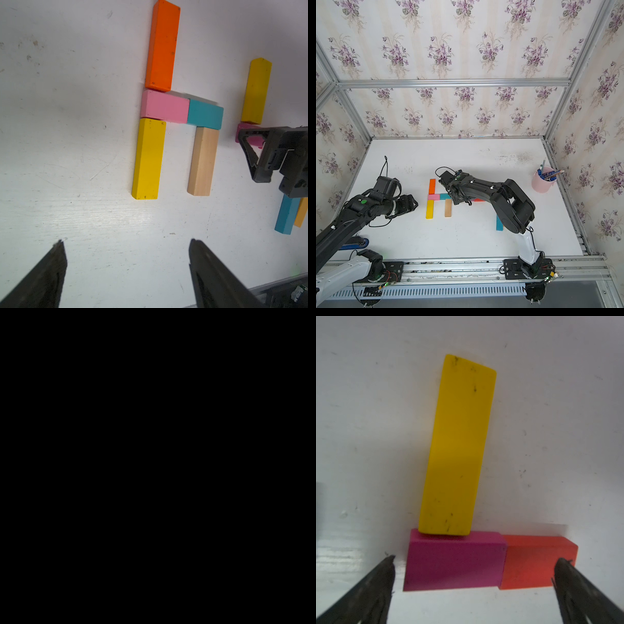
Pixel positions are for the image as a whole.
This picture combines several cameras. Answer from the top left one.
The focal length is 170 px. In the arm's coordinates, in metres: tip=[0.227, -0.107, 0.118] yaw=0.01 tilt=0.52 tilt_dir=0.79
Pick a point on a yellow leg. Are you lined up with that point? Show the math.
Yellow leg: pixel (148, 159)
Spot straight below the gripper: (95, 189)
Gap right in the picture ≈ 0.059 m
Gap up in the picture ≈ 0.030 m
Picture right, in the arm's axes = (cos(yaw), sin(yaw)) = (cos(0.01), sin(0.01)) = (1.000, 0.010)
Picture up, in the arm's axes = (-sin(yaw), cos(yaw)) = (-0.010, 1.000)
Move = gap right * picture right + gap up * picture up = 0.059 * (1.000, 0.010) + 0.030 * (-0.010, 1.000) = (0.059, 0.031) m
Goal = tip + move = (0.227, -0.107) + (0.059, 0.031) = (0.286, -0.076) m
Length of the move = sqrt(0.059^2 + 0.031^2) = 0.067 m
Lined up (within 0.02 m)? 0.067 >= 0.02, so no
